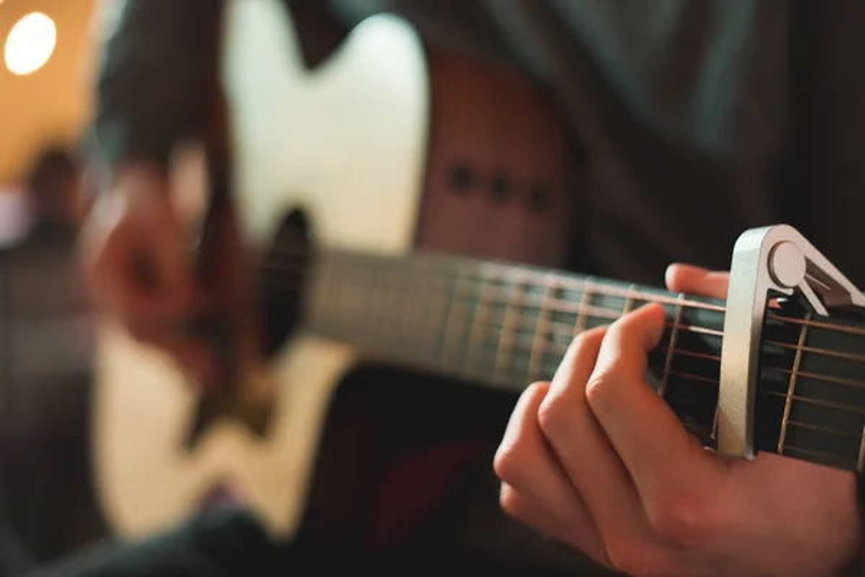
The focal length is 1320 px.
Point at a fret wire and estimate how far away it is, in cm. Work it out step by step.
Location: (792, 387)
Edges: (779, 453), (808, 313)
Apparent size = √((808 − 779)² + (453 − 313)²) = 143 px
Actual size ≈ 4.4 cm
Distance from the camera = focal length × actual size ÷ apparent size = 1320 × 4.4 ÷ 143 = 40.6 cm
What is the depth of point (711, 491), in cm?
42.7
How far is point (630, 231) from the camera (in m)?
0.594
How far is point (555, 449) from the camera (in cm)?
44.9
